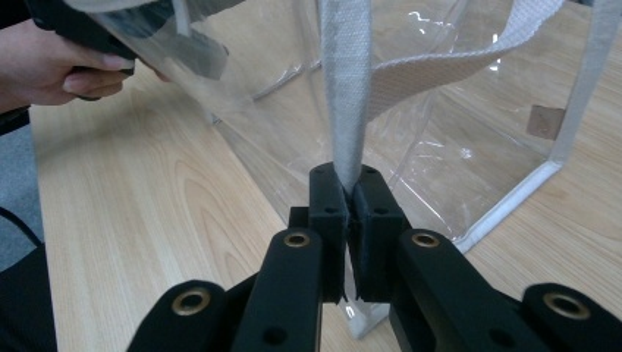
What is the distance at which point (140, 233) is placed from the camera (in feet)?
0.86

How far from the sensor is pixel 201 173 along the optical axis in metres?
0.29

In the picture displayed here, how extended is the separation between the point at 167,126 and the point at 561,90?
38.6 centimetres

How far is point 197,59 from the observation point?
25.3 centimetres

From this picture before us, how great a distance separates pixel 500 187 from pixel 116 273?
301 millimetres

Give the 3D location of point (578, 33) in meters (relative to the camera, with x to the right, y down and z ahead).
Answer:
(0.285, -0.152, 0.335)

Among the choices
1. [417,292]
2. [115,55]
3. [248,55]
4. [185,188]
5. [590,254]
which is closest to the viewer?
[417,292]

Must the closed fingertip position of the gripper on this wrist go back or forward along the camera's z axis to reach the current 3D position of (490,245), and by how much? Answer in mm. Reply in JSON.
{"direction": "forward", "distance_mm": 104}

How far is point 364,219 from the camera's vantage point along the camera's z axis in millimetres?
81

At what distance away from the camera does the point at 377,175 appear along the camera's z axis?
0.350ft

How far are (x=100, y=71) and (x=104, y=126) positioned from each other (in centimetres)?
11.6

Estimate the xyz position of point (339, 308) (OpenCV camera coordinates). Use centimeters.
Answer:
(1.9, 8.5, 20.6)

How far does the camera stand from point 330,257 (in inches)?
3.22

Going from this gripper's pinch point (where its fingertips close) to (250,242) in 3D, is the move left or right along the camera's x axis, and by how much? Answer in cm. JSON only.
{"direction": "left", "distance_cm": 5.4}

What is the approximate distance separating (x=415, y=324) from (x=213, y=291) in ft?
0.15

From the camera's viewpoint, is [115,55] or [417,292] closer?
[417,292]

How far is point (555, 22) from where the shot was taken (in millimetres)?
350

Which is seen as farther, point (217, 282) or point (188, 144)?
point (188, 144)

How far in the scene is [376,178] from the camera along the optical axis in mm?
102

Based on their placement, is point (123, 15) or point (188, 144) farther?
point (188, 144)

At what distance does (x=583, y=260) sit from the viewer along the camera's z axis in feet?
0.66

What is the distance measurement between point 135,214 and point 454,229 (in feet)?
0.84

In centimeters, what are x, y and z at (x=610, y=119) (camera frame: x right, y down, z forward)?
(25.2, -4.8, 26.4)

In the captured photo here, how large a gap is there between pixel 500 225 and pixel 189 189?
249 mm

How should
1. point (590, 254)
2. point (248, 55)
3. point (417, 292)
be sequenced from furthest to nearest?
point (248, 55) → point (590, 254) → point (417, 292)

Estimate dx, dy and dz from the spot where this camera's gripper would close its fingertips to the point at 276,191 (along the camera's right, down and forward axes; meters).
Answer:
(-0.037, 0.004, 0.156)

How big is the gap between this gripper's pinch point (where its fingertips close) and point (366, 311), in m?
0.12
